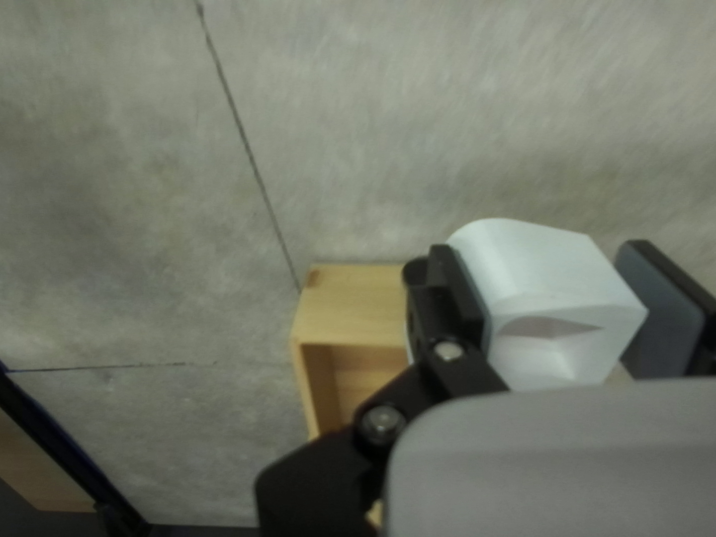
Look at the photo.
Question: camera to the spot at <192, 489> longer than camera to the spot at <482, 99>? Return JSON.
Answer: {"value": true}

Question: The spot at <698, 307> closer than 300 mm to the lens? Return JSON.
Answer: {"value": true}

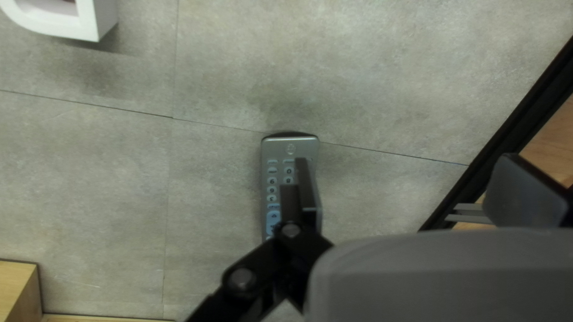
Question: camera to the spot at <539, 304> longer than camera to the spot at <169, 88>? Return JSON.
Answer: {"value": false}

Question: The spot at <153, 137> closer than 100 mm to the lens? Return JSON.
Answer: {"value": false}

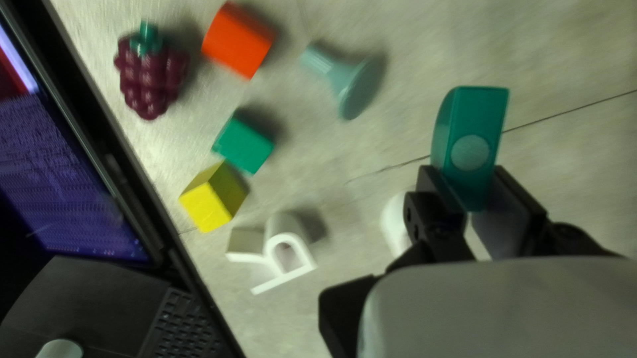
Question: camera to the spot at <359, 308> longer than camera to the spot at <99, 224>? Return JSON.
Answer: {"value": false}

Question: The spot at <432, 288> closer than 100 mm to the lens? Return JSON.
Answer: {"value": true}

